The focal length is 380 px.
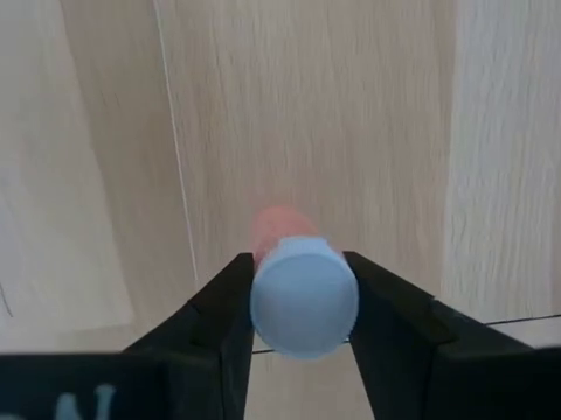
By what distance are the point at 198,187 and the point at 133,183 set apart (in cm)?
6.0

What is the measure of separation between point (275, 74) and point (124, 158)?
0.09 metres

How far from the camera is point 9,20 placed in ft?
0.54

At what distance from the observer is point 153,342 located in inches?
2.34

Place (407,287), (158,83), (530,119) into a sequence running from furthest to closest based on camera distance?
(158,83), (530,119), (407,287)

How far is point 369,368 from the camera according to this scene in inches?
3.38

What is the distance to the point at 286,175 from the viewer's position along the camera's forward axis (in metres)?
0.15

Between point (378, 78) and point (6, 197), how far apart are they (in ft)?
0.62

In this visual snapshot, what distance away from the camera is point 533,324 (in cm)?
19.0

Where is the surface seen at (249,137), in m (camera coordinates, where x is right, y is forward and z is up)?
(-0.012, 0.148, 0.029)

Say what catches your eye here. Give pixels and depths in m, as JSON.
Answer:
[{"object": "pink bottle", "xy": [295, 286], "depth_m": 0.088}]

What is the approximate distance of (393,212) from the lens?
0.16m

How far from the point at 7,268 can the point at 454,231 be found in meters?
0.23

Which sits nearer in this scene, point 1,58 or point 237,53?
point 237,53

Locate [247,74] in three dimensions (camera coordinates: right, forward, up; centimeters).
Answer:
(-1.2, 14.1, 5.1)

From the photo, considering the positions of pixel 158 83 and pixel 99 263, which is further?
pixel 99 263

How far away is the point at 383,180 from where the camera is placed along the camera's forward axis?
6.27 inches

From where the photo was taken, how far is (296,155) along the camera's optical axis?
15.2cm
